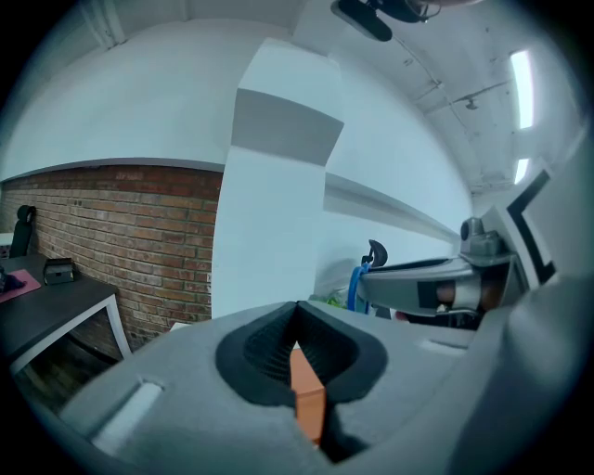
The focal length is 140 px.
Q1. the spot at pixel (196, 295) vs the spot at pixel (315, 317), which is further away
Options: the spot at pixel (315, 317) | the spot at pixel (196, 295)
A1. the spot at pixel (196, 295)

Q2. In this picture, how far from the camera is the spot at pixel (242, 186)?
Options: 87 cm | 154 cm | 49 cm
A2. 49 cm

Q3. Roughly how far is the spot at pixel (242, 186) from the spot at pixel (413, 299) in the actual scene?
Options: 120 cm | 55 cm
A3. 55 cm

